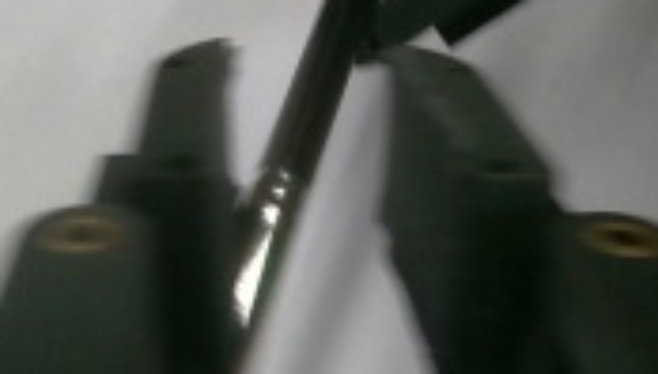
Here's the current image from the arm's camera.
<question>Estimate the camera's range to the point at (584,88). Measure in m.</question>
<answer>roughly 0.203 meters</answer>
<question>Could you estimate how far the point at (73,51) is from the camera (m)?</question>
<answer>roughly 0.185 meters</answer>
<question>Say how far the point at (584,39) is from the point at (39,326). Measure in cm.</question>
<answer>roughly 17.2 centimeters</answer>
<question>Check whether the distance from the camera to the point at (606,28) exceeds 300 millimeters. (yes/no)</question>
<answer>no</answer>
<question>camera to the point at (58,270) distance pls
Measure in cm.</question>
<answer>roughly 7.3 centimeters</answer>
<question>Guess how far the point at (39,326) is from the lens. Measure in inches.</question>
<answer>roughly 2.6 inches</answer>
